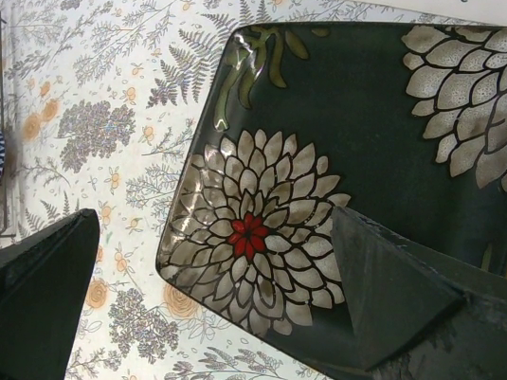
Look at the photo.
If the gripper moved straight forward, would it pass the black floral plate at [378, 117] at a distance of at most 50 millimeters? No.
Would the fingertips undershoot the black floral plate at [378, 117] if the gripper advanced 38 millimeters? Yes.
